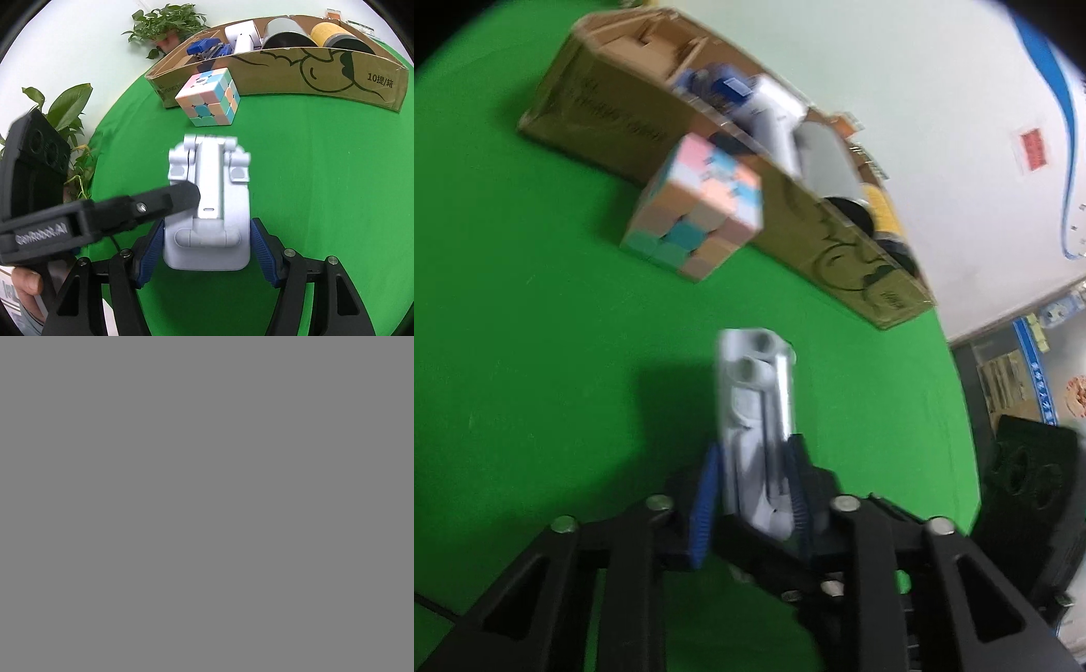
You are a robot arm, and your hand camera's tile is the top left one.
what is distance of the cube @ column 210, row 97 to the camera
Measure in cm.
16.1 cm.

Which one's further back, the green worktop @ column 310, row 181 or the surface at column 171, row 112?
The surface at column 171, row 112.

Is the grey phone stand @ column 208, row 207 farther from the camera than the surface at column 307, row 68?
No.

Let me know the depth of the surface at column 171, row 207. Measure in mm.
79 mm.

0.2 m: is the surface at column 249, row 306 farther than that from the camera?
No.

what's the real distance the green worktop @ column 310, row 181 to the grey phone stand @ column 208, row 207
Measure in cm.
9.4 cm.

